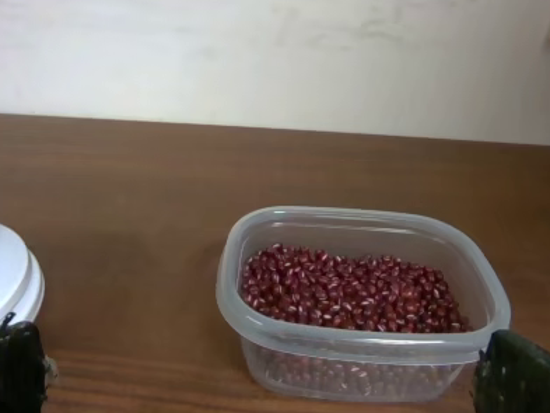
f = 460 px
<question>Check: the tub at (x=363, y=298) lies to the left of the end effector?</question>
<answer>Nope.</answer>
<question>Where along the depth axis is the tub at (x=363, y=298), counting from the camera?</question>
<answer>28.1 cm.</answer>
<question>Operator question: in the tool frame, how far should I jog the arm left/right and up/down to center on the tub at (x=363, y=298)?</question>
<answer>Right: 5.8 cm; down: 11.1 cm.</answer>
